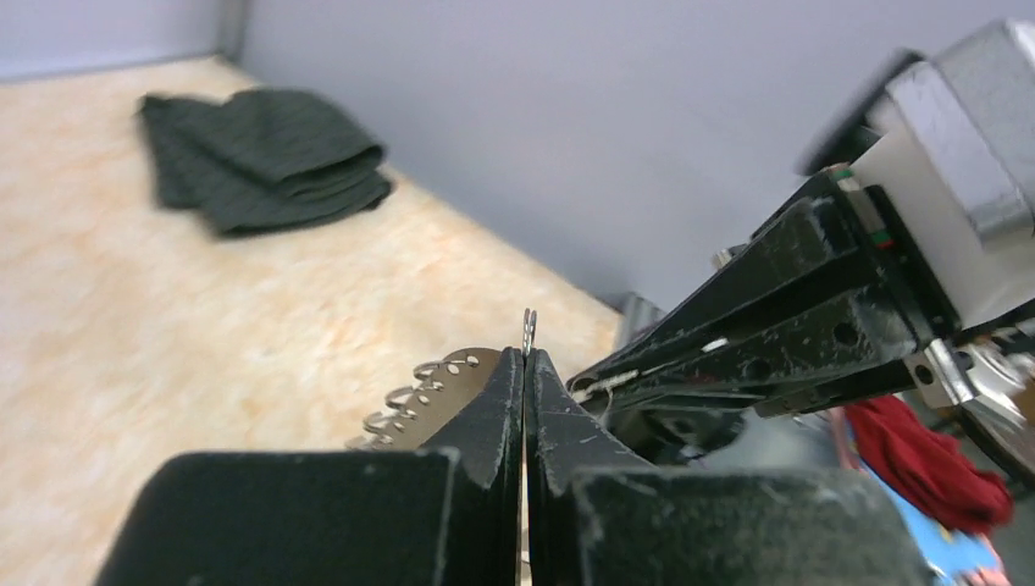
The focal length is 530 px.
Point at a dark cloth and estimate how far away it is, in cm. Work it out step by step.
Position in the image: (256, 160)
Edge pixels: (154, 166), (384, 151)
Span in the image = √((384 - 154)² + (166 - 151)²) = 230 px
Physical span ≈ 24.6 cm
Distance = focal length × physical span / span in the image = 530 × 24.6 / 230 = 56.7 cm
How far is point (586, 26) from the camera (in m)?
0.656
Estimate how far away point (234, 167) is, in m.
0.564
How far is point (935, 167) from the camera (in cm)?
11.5
